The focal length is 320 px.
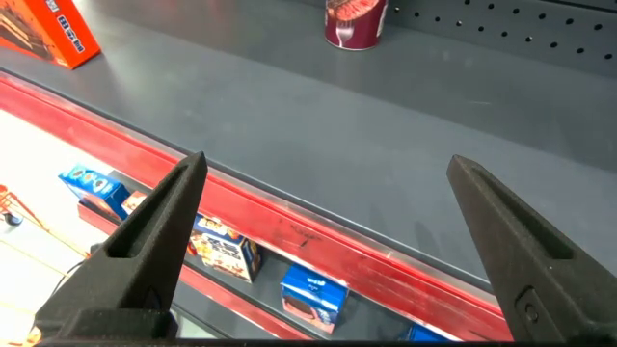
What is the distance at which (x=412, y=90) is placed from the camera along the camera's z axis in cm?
34.0

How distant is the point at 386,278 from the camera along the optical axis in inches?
9.26

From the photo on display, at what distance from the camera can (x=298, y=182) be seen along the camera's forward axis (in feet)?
0.867

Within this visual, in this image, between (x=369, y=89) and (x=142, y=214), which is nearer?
(x=142, y=214)

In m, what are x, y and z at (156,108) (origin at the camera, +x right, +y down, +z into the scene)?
(-0.149, -0.063, 0.309)

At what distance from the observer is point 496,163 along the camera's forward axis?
27.9cm

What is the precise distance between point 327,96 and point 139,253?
10.94 inches

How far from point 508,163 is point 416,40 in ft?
0.659

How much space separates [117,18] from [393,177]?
42.3 centimetres

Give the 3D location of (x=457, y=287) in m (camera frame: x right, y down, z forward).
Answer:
(0.104, 0.080, 0.217)

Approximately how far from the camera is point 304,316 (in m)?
0.528

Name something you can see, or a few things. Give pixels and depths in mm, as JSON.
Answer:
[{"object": "grey shelf board", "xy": [289, 125], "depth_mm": 304}]

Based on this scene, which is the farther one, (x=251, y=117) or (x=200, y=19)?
(x=200, y=19)

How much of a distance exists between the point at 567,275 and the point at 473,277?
16.5 centimetres

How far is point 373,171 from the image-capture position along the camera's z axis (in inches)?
10.76

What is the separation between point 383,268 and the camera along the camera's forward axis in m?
0.233

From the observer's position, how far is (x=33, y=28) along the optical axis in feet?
1.031

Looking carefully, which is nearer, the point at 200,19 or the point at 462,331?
the point at 462,331
